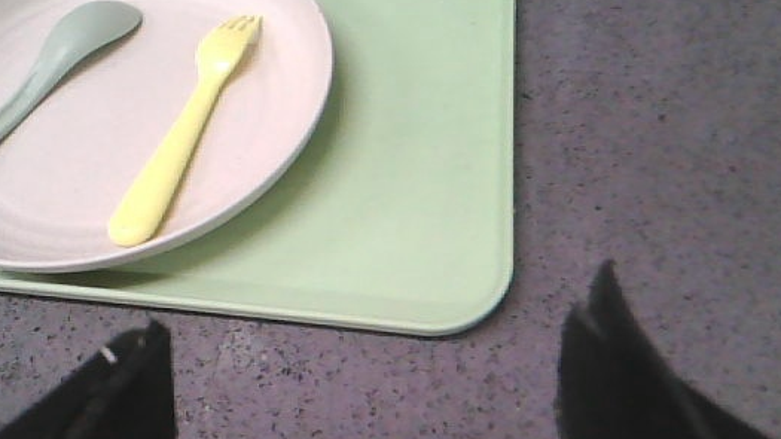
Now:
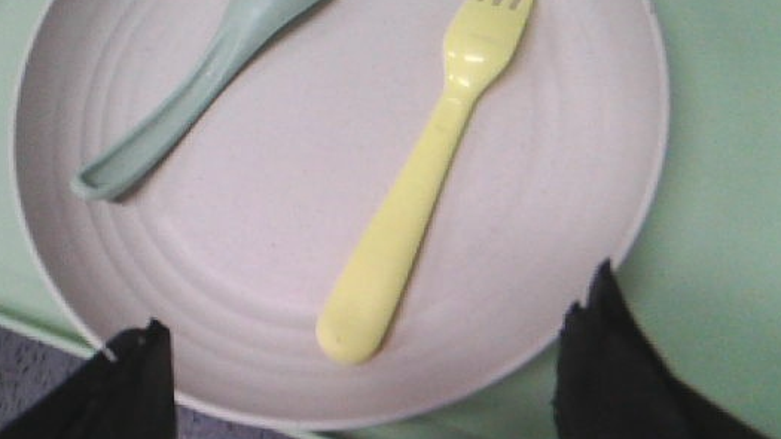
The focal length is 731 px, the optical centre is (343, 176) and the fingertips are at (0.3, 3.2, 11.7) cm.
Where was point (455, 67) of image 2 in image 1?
[206, 69]
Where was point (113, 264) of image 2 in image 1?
out of view
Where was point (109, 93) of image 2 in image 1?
out of view
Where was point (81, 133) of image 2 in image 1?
out of view
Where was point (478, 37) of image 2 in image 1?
[219, 48]
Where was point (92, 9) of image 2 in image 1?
out of view
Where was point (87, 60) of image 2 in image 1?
out of view
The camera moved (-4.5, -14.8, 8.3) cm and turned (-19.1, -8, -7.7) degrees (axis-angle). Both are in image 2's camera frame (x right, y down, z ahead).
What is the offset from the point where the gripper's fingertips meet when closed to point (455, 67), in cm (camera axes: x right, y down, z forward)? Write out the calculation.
In image 1: (206, 69)
Lens distortion: small
Without the rotation = (206, 69) rotated by (19.1, 8, 7.7) degrees = (335, -212)
Disparity in y = -212 - 67 = -279 px
Pixels from centre = -212 - 176 = -388 px
Depth = (focal length * move down - pixels from centre * move ahead) / disparity = (731 * (-14.8) - (-388) * 8.3) / (-279) = (-10818.8 - (-3220.4)) / (-279) = -7598.4 / (-279) = 27.2 cm
Right of the camera = (x - centre x) * depth / focal length = (455 - 343) * 27.2 / 731 = 4.2 cm
Down from the camera = (y - centre y) * depth / focal length = (67 - 176) * 27.2 / 731 = -4.1 cm
From the fingertips = (right, down, depth) - fingertips = (4.2, -4.1, 27.2) - (0.3, 3.2, 11.7) = (3.9, -7.3, 15.5) cm
Between the fingers? no
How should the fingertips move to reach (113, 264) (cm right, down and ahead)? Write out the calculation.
In image 1: out of view, so can't triangulate
Estimated depth ~ 25.5 cm
Right of the camera = (x - centre x) * depth / focal length = (113 - 343) * 25.5 / 731 = -8.0 cm
Down from the camera = (y - centre y) * depth / focal length = (264 - 176) * 25.5 / 731 = 3.1 cm
From the fingertips = (right, down, depth) - fingertips = (-8.0, 3.1, 25.5) - (0.3, 3.2, 11.7) = (-8.3, -0.1, 13.8) cm
Between the fingers? no
